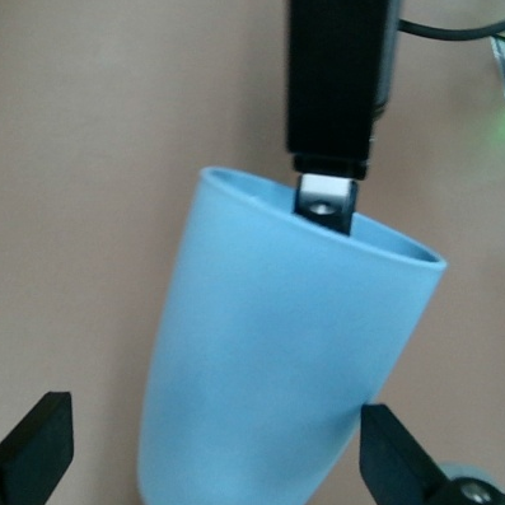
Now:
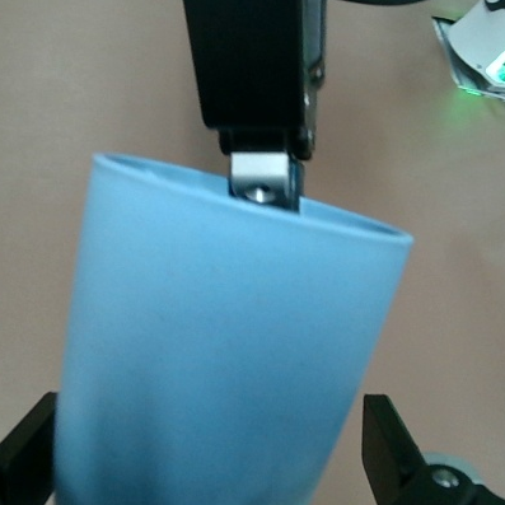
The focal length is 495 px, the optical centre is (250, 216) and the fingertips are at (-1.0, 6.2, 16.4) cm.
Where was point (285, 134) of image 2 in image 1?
[350, 163]
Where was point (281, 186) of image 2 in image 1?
[340, 203]
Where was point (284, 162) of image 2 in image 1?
[346, 185]
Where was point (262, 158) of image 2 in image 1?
[329, 180]
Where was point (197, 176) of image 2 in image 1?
[269, 186]
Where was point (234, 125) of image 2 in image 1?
[310, 153]
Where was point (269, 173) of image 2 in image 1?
[332, 193]
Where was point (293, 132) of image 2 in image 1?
[357, 162]
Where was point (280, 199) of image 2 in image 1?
[338, 213]
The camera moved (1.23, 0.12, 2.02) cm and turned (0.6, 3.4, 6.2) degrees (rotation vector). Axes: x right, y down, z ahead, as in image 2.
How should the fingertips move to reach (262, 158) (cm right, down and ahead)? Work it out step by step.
In image 1: (329, 180)
Lens distortion: small
Without the rotation = (329, 180) rotated by (-0.6, -3.4, -6.2) degrees = (295, 179)
Shift in x = 295 - 262 = 33 px
Pixels from centre = 295 - 250 = 45 px
Depth = (focal length * move right - pixels from centre * move ahead) / shift = (495 * 1.23 - 45 * 2.02) / 33 = (608.85 - 90.9) / 33 = 517.95 / 33 = 15.7 cm
Right of the camera = (x - centre x) * depth / focal length = (262 - 250) * 15.7 / 495 = 0.4 cm
Down from the camera = (y - centre y) * depth / focal length = (158 - 216) * 15.7 / 495 = -1.8 cm
From the fingertips = (right, down, depth) - fingertips = (0.4, -1.8, 15.7) - (-1.0, 6.2, 16.4) = (1.4, -8.0, -0.7) cm
If I closed now, would that point be between the fingertips? no
